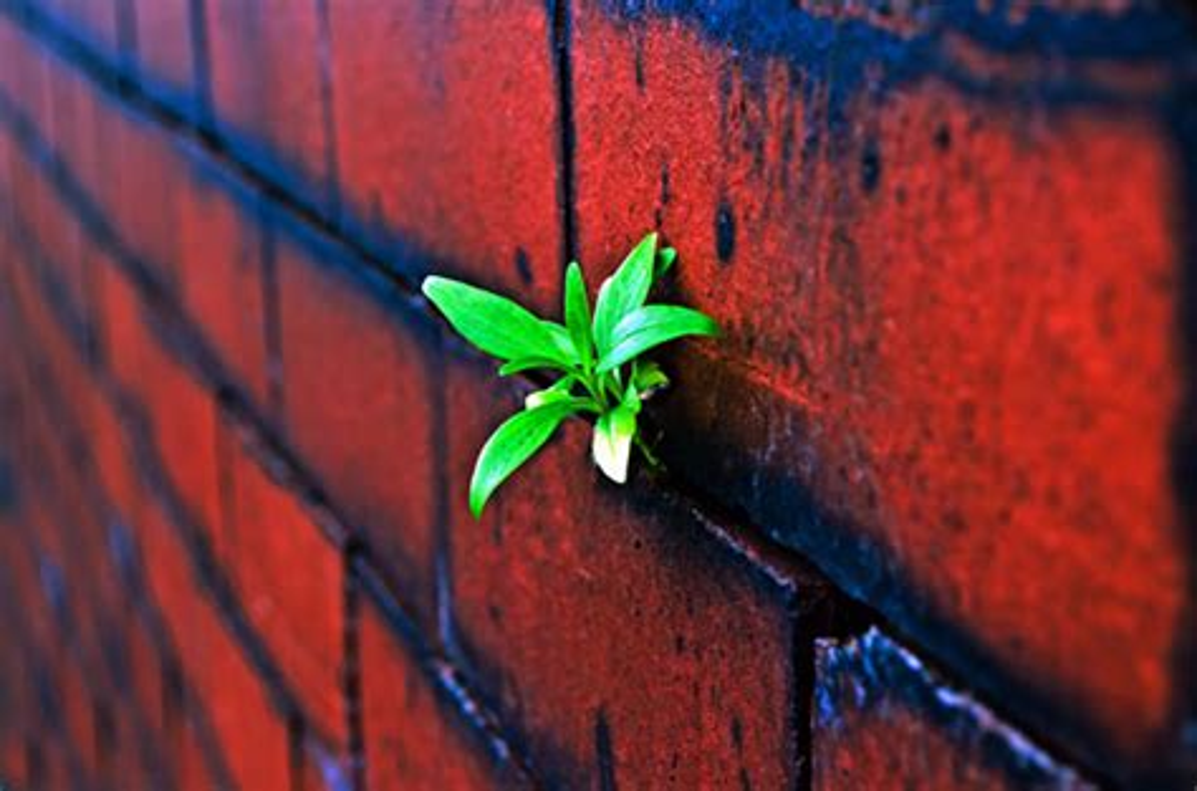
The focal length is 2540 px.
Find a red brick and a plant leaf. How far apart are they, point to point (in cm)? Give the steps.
Red brick: pixel (619, 622), depth ≈ 44.8 cm
Plant leaf: pixel (491, 319), depth ≈ 42.6 cm
Gap in the image plane ≈ 5.7 cm
Depth gap = 44.8 - 42.6 = 2.2 cm
Distance = √(gap in the image plane² + depth gap²) = √(5.7² + 2.2²) = 6.1 cm
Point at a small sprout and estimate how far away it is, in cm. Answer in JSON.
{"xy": [574, 360], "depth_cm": 42.3}
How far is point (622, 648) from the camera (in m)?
0.448
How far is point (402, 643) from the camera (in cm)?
57.0
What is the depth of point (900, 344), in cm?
36.5
